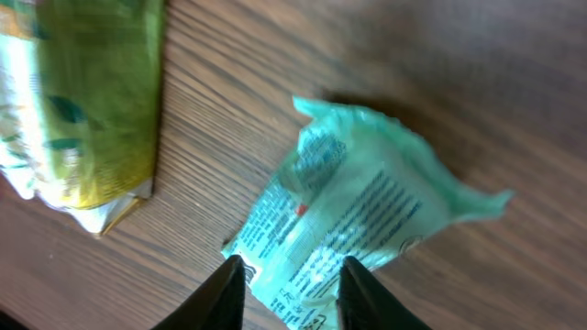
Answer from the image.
**Compared with the packet located at x=80, y=46, does the green snack pouch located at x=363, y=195 have more room between it and the photo's top edge?**
Yes

**To line the green snack pouch up horizontally with the packet located at x=80, y=46 in the image, which way should it slide, left or right?**
Left

**To put the green snack pouch on the opposite side of the packet located at x=80, y=46 in the camera's view, should it be moved right or left?**
Left

